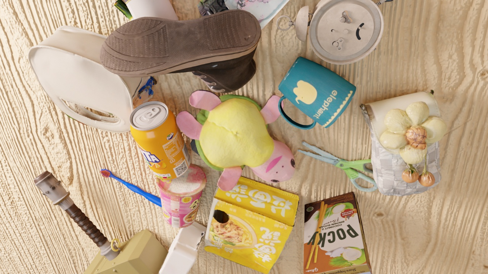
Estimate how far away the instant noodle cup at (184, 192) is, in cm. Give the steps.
Edges: (191, 163), (190, 225)
Actual size ≈ 12.4 cm
Apparent size = √((191 - 190)² + (225 - 163)²) = 62 px
Focal length ≈ 350 px
Distance from the camera = focal length · actual size / apparent size = 350 · 12.4 / 62 = 70.0 cm
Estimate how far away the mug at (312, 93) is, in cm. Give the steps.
Edges: (283, 78), (340, 116)
Actual size ≈ 11.2 cm
Apparent size = √((340 - 283)² + (116 - 78)²) = 69 px
Distance from the camera = focal length · actual size / apparent size = 350 · 11.2 / 69 = 56.8 cm
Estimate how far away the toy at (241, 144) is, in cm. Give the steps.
Edges: (176, 116), (279, 116)
Actual size ≈ 18.3 cm
Apparent size = 279 - 176 = 103 px
Distance from the camera = focal length · actual size / apparent size = 350 · 18.3 / 103 = 62.2 cm
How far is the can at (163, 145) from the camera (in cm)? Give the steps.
Edges: (143, 103), (179, 176)
Actual size ≈ 14.8 cm
Apparent size = √((179 - 143)² + (176 - 103)²) = 81 px
Distance from the camera = focal length · actual size / apparent size = 350 · 14.8 / 81 = 64.0 cm
